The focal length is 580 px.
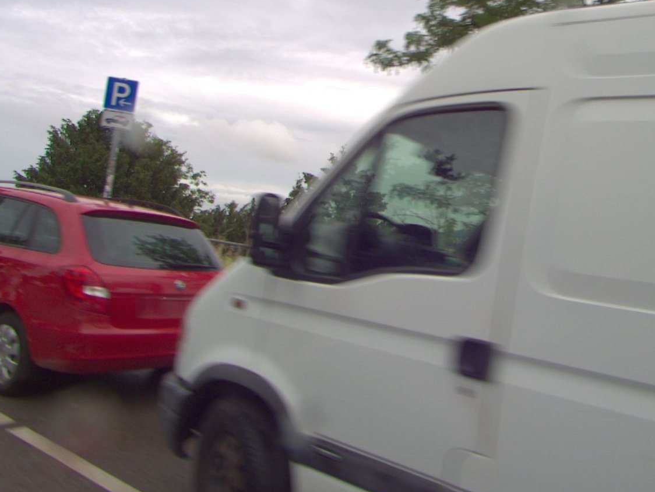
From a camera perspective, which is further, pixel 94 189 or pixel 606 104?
pixel 94 189

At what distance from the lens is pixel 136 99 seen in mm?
8050

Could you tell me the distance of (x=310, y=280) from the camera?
2.43m

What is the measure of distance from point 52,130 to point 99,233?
21.6m

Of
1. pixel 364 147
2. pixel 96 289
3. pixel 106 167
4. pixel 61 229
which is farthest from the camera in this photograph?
pixel 106 167

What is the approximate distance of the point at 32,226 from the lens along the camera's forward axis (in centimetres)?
489

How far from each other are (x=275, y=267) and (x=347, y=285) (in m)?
0.36

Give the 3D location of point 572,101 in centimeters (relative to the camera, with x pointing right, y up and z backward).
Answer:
(85, 48, -187)

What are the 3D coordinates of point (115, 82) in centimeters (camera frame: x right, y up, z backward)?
(-273, 207, -807)

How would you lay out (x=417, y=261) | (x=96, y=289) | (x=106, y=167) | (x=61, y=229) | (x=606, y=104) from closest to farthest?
(x=606, y=104) < (x=417, y=261) < (x=96, y=289) < (x=61, y=229) < (x=106, y=167)

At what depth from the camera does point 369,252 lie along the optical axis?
245 cm

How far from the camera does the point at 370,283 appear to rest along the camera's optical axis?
2230 millimetres

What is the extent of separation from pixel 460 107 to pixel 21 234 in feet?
13.2

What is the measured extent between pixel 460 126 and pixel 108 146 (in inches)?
938

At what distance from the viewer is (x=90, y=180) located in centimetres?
2273

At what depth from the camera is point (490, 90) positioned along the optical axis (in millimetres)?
2070

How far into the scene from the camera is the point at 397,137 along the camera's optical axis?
2341mm

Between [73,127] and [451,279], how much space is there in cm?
2439

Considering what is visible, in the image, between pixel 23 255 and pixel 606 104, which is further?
pixel 23 255

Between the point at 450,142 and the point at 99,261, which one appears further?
the point at 99,261

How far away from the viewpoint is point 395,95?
2310 mm

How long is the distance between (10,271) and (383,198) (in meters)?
3.45

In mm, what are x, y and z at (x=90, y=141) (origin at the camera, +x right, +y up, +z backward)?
(-8527, 3717, -22750)
